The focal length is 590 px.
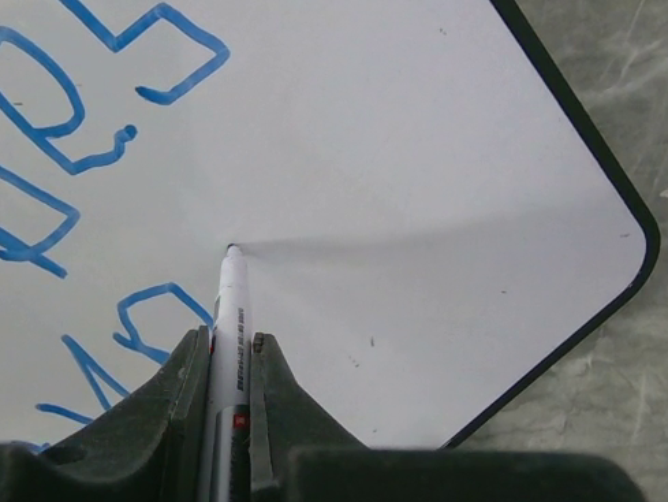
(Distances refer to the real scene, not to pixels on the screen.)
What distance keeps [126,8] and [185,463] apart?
0.119 meters

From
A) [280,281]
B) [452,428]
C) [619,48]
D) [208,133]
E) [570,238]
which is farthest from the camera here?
[619,48]

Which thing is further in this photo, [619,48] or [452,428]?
[619,48]

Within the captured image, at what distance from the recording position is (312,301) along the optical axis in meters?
0.206

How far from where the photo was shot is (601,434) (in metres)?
0.267

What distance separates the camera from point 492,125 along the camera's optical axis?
201 mm

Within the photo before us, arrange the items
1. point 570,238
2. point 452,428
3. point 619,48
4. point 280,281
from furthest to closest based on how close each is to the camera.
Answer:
point 619,48
point 452,428
point 570,238
point 280,281

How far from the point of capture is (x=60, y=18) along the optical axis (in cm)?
14.6

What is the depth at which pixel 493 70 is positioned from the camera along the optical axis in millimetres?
194

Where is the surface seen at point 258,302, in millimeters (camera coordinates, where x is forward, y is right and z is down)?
(200, -26, 18)

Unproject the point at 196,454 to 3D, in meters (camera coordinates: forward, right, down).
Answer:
(0.098, -0.024, 0.035)

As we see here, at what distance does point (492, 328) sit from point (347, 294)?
0.216 feet

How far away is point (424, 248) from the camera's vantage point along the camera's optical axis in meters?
0.211

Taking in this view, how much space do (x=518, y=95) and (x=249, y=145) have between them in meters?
0.088

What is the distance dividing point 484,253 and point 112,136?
0.438 ft

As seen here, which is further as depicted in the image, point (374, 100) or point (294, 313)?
point (294, 313)

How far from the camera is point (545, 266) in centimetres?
23.3

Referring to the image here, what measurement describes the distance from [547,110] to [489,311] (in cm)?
7.5

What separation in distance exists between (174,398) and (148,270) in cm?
9.7

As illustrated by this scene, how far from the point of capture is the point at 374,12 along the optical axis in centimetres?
17.6

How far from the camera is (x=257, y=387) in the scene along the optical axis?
4.05 inches

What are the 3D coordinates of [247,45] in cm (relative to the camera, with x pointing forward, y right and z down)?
(16.6, -2.4, -5.7)

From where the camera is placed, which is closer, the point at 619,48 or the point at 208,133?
the point at 208,133
